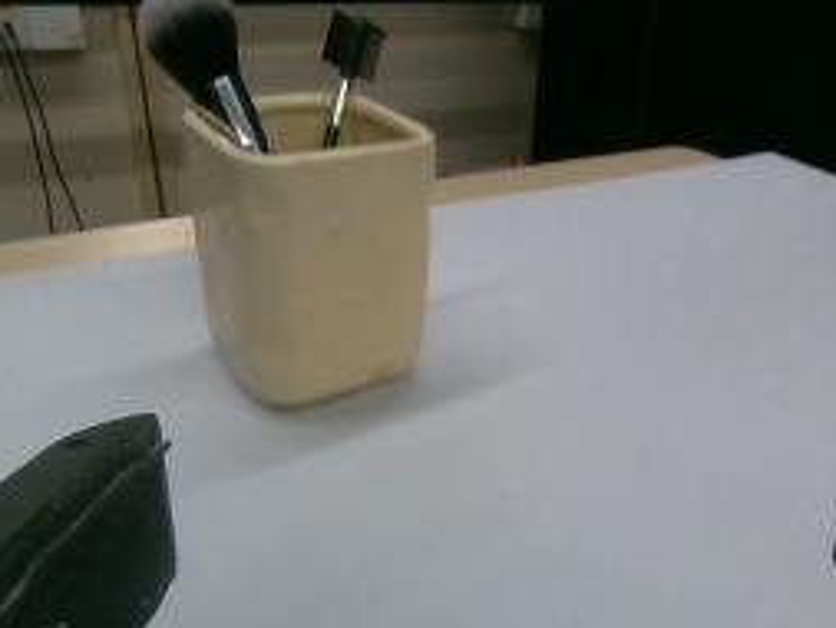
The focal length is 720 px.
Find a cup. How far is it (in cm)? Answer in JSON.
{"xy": [312, 249], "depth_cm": 26.0}
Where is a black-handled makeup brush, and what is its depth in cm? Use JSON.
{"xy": [203, 71], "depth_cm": 27.1}
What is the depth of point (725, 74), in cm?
128.8
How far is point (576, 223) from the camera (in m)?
0.50
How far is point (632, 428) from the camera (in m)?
0.31
